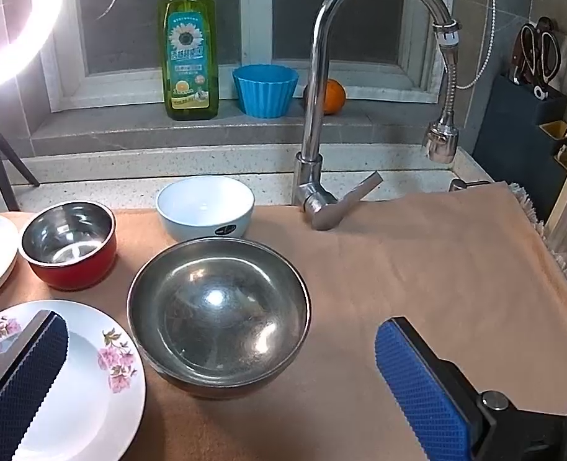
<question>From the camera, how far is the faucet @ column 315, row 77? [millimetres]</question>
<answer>412</answer>
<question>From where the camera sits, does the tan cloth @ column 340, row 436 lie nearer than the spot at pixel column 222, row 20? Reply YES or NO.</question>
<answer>YES</answer>
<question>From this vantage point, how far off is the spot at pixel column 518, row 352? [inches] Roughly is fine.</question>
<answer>14</answer>
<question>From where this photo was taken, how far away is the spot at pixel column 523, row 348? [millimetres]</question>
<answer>355</answer>
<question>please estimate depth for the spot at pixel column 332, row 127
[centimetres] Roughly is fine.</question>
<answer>62</answer>
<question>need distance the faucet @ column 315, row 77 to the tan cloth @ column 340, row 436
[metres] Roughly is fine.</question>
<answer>0.37</answer>
